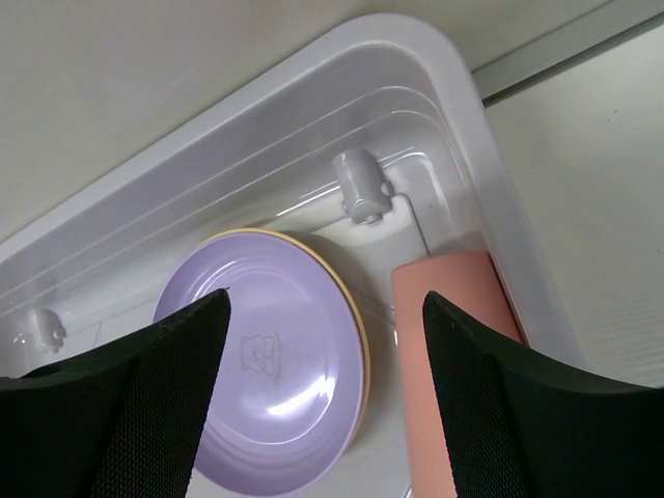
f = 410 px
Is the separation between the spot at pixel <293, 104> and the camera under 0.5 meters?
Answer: yes
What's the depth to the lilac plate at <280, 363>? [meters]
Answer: Around 0.322 meters.
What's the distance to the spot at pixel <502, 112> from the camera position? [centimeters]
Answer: About 27.0 centimeters.
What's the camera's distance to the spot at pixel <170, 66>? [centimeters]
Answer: Maybe 19.1 centimeters.
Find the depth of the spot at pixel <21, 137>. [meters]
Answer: Looks like 0.204 meters.
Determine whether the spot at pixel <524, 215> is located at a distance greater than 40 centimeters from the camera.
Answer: no
